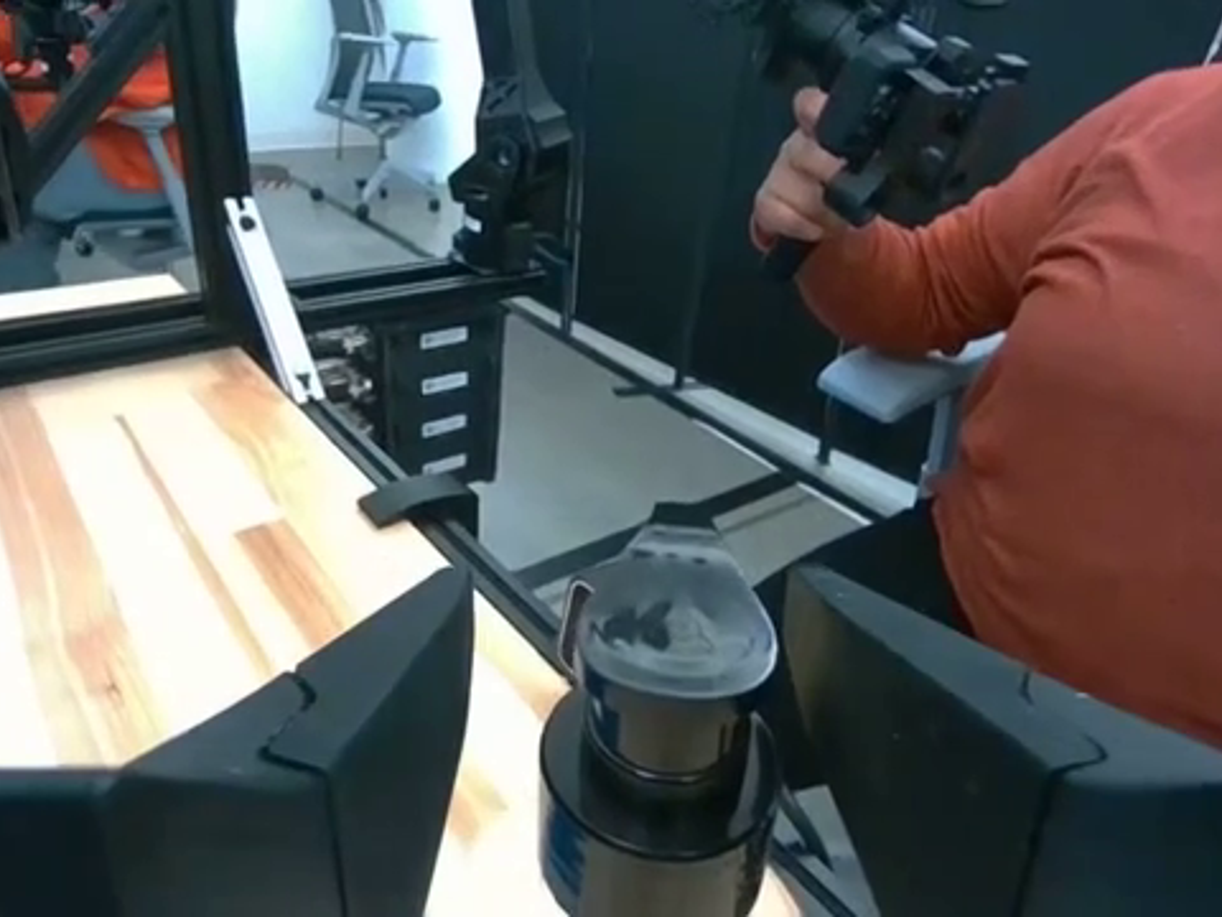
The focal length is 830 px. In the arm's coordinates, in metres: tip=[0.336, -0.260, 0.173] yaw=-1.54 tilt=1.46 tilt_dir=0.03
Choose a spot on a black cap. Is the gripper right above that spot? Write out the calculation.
Black cap: at (670, 632)
Where the gripper would land: (636, 610)
Error right in the image: about 0.002 m
Error up in the image: about -0.018 m
Image right, in the arm's axes = (cos(yaw), sin(yaw)) = (cos(-1.54), sin(-1.54)) = (0.031, -1.000)
Image up, in the arm's axes = (-sin(yaw), cos(yaw)) = (1.000, 0.031)
Move = error right * image right + error up * image up = 0.002 * (0.031, -1.000) + (-0.018) * (1.000, 0.031) = (-0.018, -0.003) m
Target = tip + move = (0.336, -0.260) + (-0.018, -0.003) = (0.318, -0.263) m
Distance to move = sqrt((-0.018)^2 + (-0.003)^2) = 0.018 m
Lined up (within 0.02 m)? 0.018 < 0.02, so yes
